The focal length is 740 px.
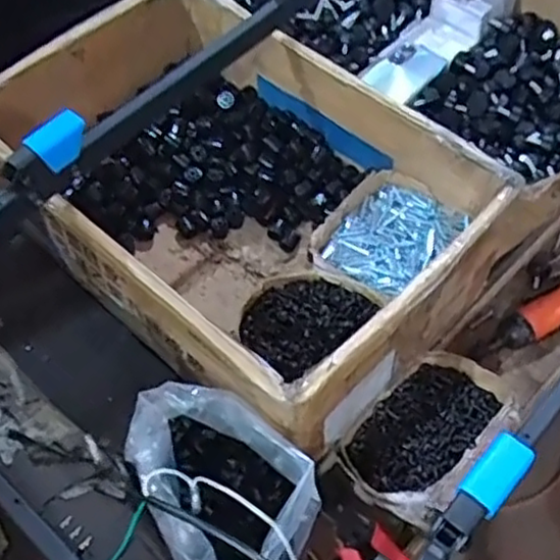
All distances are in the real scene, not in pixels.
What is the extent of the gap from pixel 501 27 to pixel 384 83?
0.172 metres

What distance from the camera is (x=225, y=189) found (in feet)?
3.075

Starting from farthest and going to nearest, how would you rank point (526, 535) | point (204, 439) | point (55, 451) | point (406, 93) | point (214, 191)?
1. point (526, 535)
2. point (406, 93)
3. point (214, 191)
4. point (204, 439)
5. point (55, 451)

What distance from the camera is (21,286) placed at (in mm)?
929

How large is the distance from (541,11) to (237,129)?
48.3cm

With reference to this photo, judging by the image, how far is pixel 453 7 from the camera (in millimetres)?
1030

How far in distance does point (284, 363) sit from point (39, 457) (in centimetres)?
26.4

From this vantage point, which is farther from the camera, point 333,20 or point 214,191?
point 333,20

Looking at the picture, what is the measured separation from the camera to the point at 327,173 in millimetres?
924

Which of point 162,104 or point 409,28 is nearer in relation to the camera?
point 162,104

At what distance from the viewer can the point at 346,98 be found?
86.0cm

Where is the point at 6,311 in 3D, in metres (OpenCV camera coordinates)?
(-0.340, 0.039, 0.913)

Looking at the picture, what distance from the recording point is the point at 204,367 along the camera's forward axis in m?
0.685

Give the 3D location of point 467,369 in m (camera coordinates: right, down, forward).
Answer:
(0.198, 0.095, 0.775)

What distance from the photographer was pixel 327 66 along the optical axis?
0.844 metres

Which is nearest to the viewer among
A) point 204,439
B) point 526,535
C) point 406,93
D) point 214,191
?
point 204,439

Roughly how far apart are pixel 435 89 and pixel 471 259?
318 millimetres

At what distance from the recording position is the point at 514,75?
0.980m

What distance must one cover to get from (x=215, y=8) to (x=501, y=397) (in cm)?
58.3

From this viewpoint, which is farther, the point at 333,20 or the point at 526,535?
the point at 526,535

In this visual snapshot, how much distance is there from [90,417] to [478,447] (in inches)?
15.99

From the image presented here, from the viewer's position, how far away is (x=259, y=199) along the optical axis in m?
0.934

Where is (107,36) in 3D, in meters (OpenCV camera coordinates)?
(-0.213, -0.301, 0.916)
